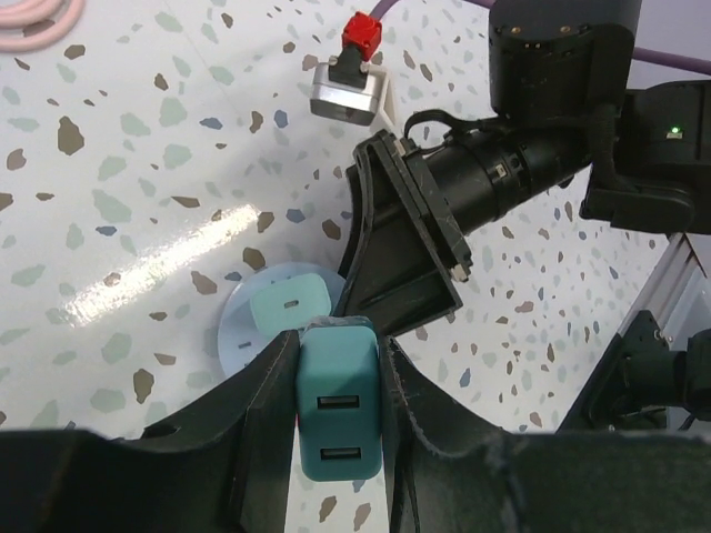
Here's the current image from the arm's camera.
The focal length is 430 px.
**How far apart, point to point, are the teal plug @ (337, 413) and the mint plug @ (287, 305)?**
around 0.121 metres

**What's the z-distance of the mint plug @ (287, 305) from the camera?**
around 0.237 metres

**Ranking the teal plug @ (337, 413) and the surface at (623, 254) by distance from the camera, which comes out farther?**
the surface at (623, 254)

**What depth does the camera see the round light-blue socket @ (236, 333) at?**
around 0.287 metres

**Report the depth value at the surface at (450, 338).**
around 0.403 metres

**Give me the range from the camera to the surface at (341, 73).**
around 0.250 metres

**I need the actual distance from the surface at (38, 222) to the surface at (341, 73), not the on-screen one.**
around 0.200 metres

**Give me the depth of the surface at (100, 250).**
around 0.269 metres

